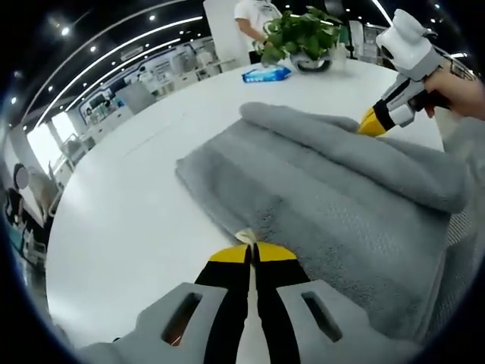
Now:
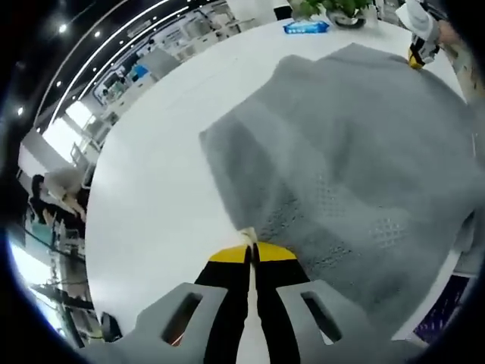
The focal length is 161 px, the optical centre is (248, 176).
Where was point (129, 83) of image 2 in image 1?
[115, 107]
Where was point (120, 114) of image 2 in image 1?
[96, 140]
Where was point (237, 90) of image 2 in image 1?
[161, 159]
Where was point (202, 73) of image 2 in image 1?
[153, 127]
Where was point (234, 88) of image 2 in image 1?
[161, 155]
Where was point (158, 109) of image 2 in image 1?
[111, 159]
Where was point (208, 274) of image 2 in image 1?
on the gripper
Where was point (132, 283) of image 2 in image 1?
out of view
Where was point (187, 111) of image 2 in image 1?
[124, 173]
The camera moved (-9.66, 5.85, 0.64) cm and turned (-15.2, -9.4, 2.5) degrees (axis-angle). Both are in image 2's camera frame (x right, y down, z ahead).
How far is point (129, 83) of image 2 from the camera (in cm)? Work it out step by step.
Same point in image 1: (115, 107)
Lens distortion: too large to triangulate
Depth ~ 310.6 cm
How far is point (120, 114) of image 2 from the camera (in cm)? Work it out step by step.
Same point in image 1: (96, 140)
Lens distortion: too large to triangulate
Depth ~ 174.2 cm
